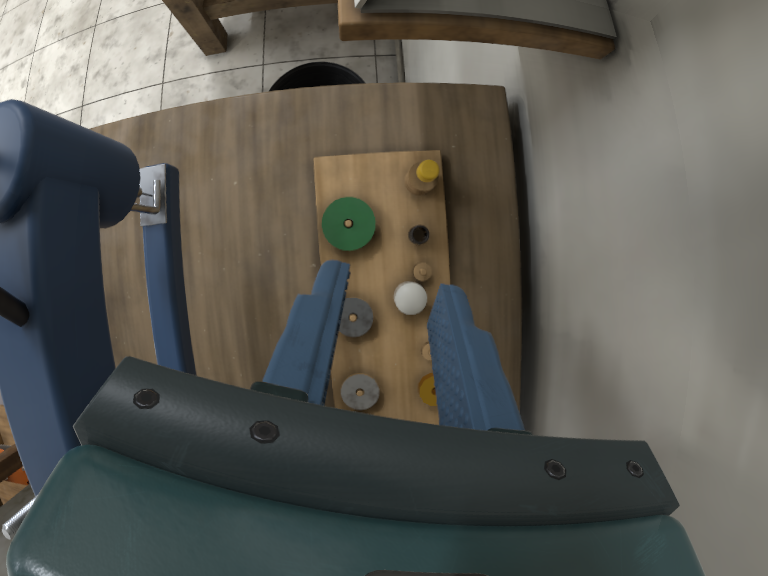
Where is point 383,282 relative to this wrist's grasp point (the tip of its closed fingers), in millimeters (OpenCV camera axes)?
(-3, -7, 151)

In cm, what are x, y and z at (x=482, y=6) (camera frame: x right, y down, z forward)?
(4.9, -14.0, 15.8)

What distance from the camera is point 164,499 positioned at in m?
0.040

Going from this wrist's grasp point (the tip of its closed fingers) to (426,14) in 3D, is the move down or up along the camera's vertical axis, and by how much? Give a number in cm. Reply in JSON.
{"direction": "up", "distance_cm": 13.6}

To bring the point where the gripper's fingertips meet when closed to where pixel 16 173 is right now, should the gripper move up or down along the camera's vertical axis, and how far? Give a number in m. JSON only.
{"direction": "up", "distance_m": 0.037}

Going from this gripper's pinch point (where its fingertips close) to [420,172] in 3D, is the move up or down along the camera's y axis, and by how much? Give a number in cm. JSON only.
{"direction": "up", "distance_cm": 7.8}

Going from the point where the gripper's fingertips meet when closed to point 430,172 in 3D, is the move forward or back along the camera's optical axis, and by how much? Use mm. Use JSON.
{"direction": "forward", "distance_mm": 97}

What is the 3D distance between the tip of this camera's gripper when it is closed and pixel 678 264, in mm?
140

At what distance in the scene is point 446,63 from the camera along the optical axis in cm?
53.5

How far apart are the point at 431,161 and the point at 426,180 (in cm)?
1.3

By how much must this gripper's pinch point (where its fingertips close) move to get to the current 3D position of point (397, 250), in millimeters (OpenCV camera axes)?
(8, -32, 149)

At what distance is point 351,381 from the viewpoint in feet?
0.982

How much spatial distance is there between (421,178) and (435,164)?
14mm

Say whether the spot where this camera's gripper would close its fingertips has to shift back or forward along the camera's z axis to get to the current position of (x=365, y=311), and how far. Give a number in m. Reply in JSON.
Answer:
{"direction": "forward", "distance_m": 0.142}

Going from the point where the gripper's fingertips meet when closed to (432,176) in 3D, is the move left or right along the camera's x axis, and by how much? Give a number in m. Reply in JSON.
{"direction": "right", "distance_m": 0.029}

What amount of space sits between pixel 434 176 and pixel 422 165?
11 millimetres

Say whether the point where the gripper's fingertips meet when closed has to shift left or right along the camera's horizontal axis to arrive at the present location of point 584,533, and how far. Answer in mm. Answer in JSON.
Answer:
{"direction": "right", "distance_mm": 29}

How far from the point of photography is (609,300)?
0.216 m

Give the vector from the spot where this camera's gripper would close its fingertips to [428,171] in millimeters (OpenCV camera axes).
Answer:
(27, -79, 97)

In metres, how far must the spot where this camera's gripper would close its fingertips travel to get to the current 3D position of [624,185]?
0.152
